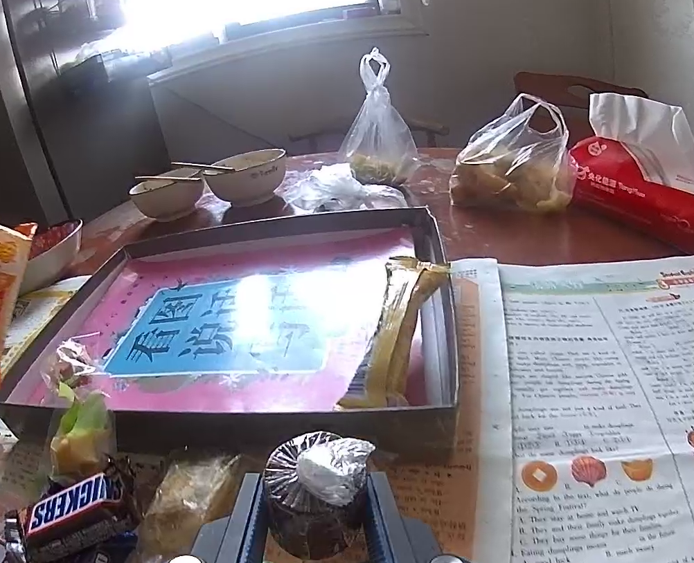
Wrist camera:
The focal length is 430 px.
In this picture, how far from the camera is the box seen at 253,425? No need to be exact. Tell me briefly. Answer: It's about 0.18 m away.
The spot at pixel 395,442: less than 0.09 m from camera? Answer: No
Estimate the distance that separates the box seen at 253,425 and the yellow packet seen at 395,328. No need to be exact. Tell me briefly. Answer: Around 0.08 m, point to point.
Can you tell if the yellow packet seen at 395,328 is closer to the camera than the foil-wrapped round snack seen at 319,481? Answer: No
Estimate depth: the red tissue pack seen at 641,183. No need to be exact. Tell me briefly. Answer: About 0.37 m from the camera.
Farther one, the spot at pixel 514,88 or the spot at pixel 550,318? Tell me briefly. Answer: It would be the spot at pixel 514,88.
